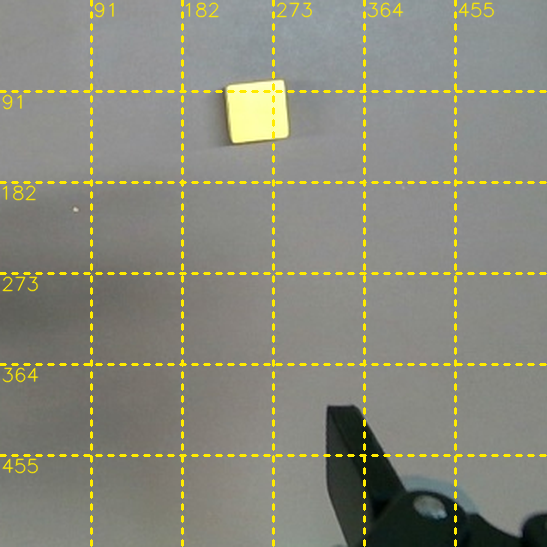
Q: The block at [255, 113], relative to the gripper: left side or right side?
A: Right.
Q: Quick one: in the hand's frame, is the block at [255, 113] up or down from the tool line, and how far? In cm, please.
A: 8.5 cm up.
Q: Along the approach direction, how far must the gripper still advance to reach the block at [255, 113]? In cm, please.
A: About 37.7 cm.
